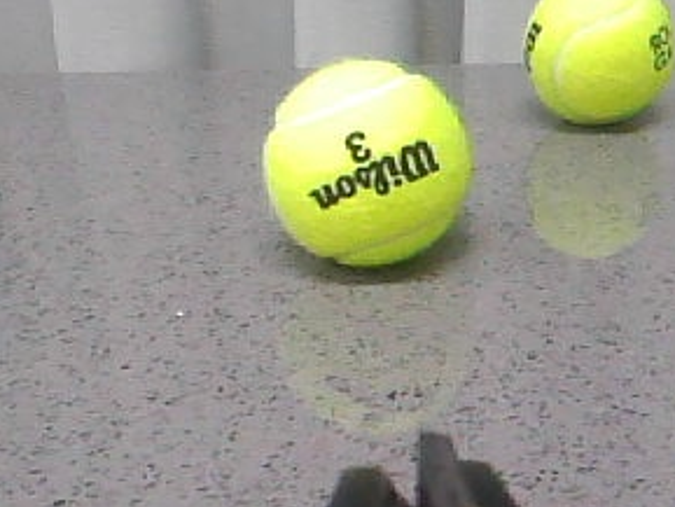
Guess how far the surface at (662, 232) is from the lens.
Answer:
around 0.412 m
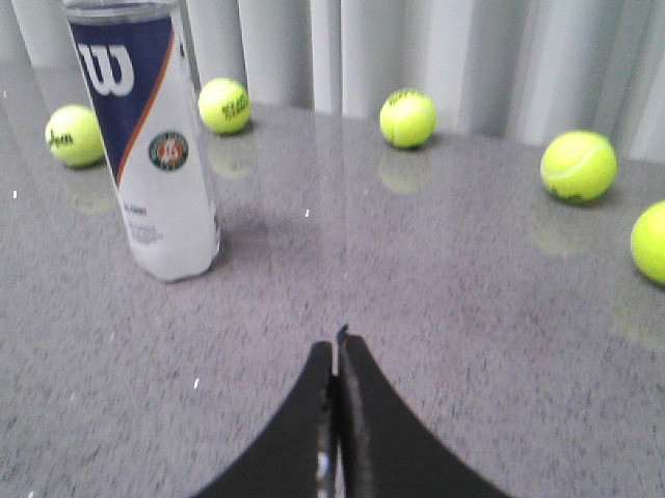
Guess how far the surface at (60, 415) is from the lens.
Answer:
around 0.319 m
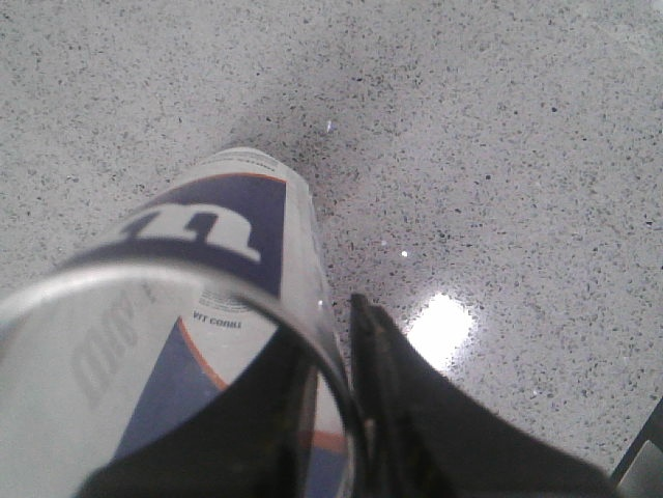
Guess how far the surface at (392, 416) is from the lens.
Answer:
around 0.080 m
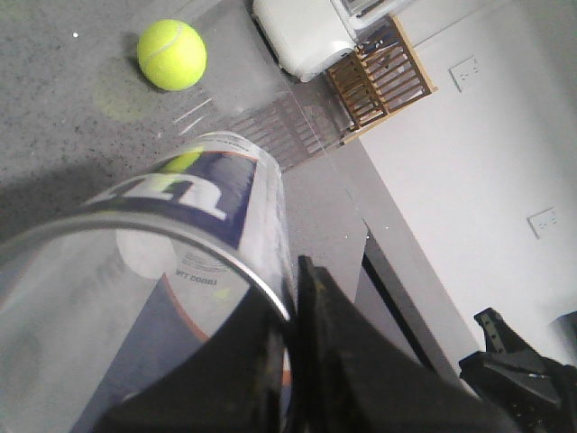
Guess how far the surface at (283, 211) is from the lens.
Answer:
around 0.199 m
